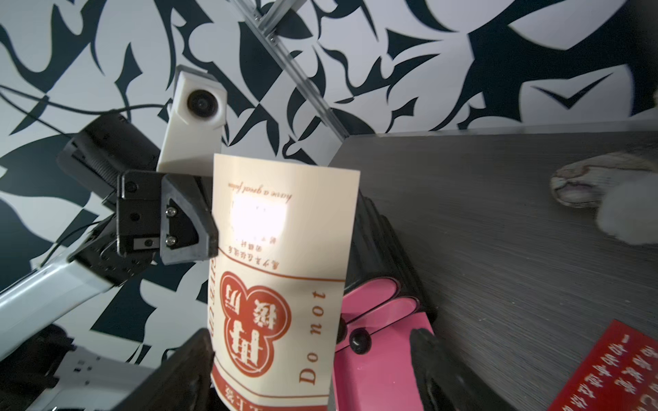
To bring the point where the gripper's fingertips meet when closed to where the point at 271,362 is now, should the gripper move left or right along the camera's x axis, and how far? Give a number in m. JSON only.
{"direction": "left", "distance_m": 0.025}

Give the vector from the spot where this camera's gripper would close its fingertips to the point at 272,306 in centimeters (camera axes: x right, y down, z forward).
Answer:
(-2.3, -0.5, 1.9)

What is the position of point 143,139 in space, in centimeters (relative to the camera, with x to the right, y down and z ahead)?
(-17.5, -6.3, 23.1)

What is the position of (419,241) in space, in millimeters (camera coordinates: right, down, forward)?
(196, 62, 442)

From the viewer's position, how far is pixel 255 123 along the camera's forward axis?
0.711 m

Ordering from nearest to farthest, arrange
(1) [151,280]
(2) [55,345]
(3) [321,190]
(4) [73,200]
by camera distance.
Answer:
(3) [321,190]
(2) [55,345]
(4) [73,200]
(1) [151,280]

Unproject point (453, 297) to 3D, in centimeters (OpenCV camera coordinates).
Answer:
(20.9, 13.0, 35.5)

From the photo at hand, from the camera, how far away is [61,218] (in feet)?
1.716

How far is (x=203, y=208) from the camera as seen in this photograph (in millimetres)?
153

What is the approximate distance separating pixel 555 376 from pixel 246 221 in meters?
0.365

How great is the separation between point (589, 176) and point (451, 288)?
0.225 m

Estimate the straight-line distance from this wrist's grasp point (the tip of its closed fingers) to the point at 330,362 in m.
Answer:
0.036

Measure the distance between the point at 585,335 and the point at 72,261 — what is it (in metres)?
0.573

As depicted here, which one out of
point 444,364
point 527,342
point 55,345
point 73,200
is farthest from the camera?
point 73,200

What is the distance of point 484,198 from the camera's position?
1.331 ft

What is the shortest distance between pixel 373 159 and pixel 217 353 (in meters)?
0.664

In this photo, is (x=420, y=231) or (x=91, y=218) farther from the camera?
(x=91, y=218)

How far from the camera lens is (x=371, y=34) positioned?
1.645 ft

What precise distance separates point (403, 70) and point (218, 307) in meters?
0.578

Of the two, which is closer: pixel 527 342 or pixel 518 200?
pixel 527 342

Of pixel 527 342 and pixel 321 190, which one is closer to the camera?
pixel 321 190

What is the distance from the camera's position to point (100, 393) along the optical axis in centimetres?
34.3

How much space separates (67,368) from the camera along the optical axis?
32.7 centimetres

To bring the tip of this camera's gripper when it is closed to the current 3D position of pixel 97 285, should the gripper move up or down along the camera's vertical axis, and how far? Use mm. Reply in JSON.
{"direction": "down", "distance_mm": 36}

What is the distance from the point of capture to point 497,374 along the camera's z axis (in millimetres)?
280

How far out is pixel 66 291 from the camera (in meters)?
0.269

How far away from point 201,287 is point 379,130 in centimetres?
72.9
